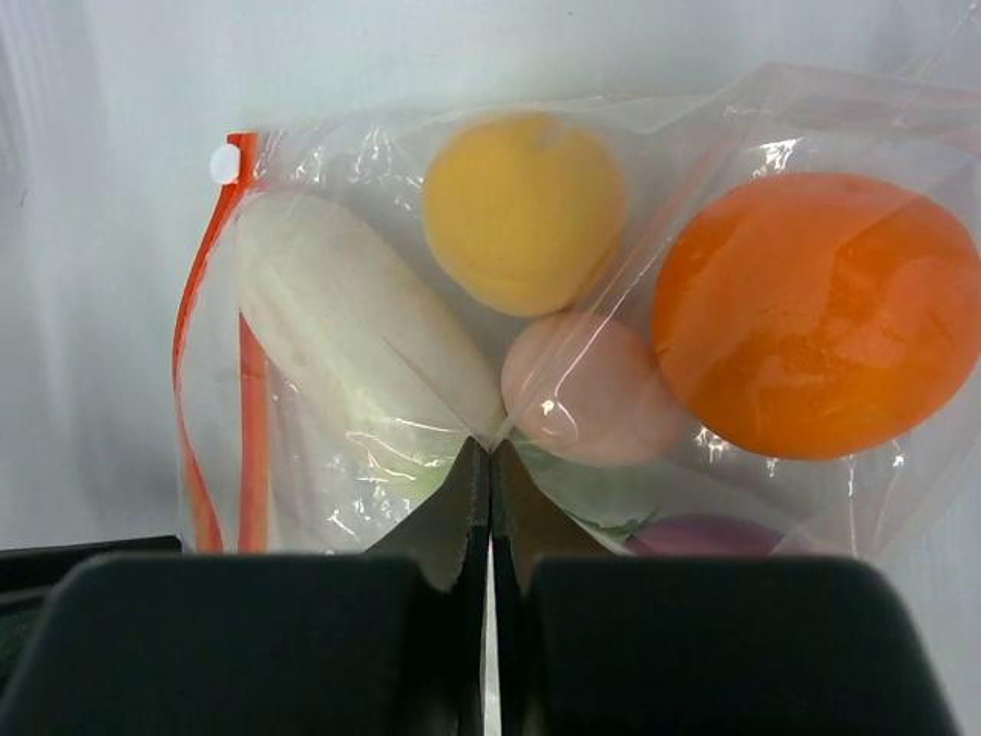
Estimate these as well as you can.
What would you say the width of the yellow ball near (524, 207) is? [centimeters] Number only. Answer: 6.0
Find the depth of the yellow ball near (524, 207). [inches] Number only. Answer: 6.4
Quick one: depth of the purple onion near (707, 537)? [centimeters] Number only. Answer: 17.1
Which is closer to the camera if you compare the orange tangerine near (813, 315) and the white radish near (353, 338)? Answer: orange tangerine
